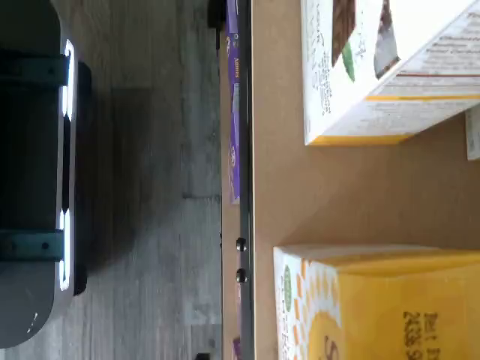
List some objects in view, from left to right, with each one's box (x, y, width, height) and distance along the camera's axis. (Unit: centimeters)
purple box: [226, 0, 14, 203], 73.1 cm
yellow box: [274, 245, 206, 115], 11.5 cm
white box: [302, 0, 178, 145], 14.5 cm

